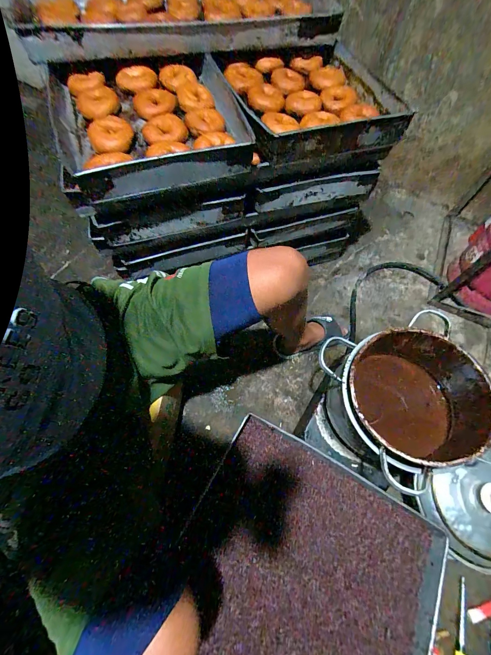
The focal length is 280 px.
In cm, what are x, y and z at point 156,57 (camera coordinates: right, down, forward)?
(-23.5, -71.3, 72.8)

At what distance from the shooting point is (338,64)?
79.6cm

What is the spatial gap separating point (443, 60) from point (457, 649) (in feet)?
5.208

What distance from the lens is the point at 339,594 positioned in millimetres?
500

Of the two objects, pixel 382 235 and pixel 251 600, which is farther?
pixel 382 235

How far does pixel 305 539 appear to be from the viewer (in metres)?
0.538

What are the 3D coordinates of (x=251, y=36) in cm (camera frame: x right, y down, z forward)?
(1.7, -79.1, 75.1)

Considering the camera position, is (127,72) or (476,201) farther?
(476,201)

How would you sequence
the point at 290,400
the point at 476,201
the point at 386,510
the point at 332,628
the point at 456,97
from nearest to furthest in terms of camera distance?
the point at 332,628 < the point at 386,510 < the point at 290,400 < the point at 456,97 < the point at 476,201

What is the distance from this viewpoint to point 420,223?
1339 millimetres

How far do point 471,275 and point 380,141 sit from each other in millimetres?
607

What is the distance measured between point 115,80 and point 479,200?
139.6cm

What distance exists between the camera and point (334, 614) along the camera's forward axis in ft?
1.601

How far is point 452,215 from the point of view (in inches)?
49.31

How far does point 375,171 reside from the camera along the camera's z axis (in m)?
0.725

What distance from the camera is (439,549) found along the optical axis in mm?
531

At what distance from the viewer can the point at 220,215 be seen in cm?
68.3

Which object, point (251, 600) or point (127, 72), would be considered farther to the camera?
point (127, 72)

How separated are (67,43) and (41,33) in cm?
5.4

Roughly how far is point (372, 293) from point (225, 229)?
62.3cm

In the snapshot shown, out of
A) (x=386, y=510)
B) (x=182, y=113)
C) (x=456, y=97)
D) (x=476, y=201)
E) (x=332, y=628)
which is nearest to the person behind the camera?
(x=332, y=628)

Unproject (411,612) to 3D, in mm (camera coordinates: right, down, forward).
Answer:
(299, 512, 497)

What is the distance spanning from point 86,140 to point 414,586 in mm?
1107
